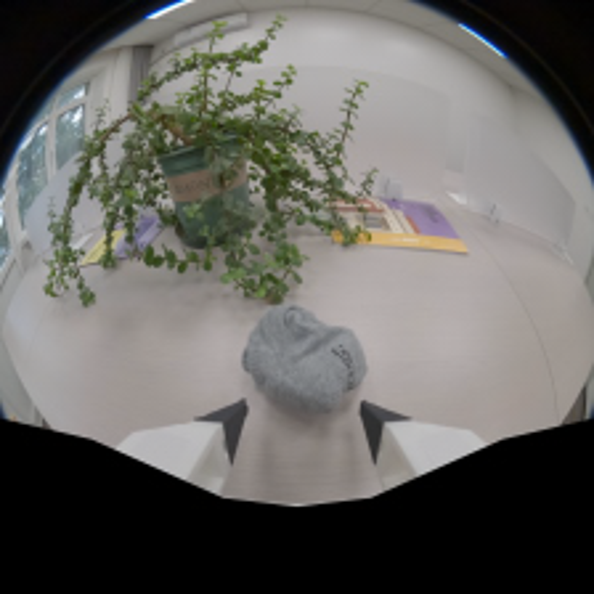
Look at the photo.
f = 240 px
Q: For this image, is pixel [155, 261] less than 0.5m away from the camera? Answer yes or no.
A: yes
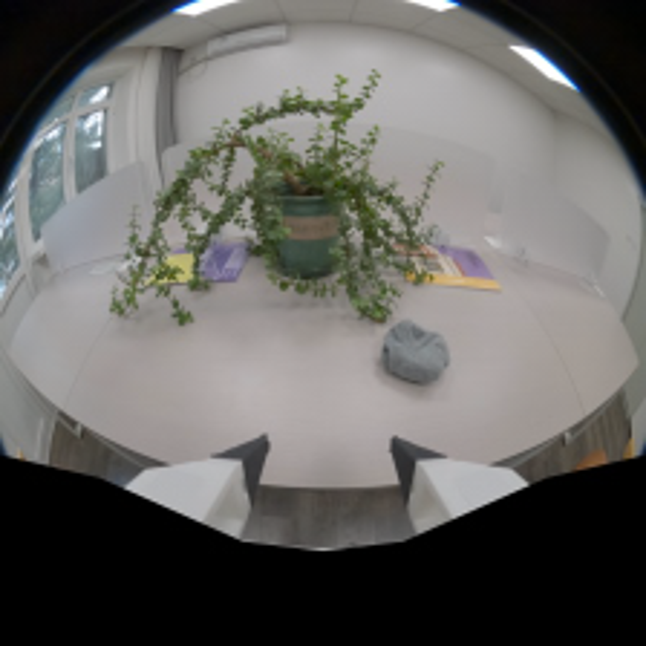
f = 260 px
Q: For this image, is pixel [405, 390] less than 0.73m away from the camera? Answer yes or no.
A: yes
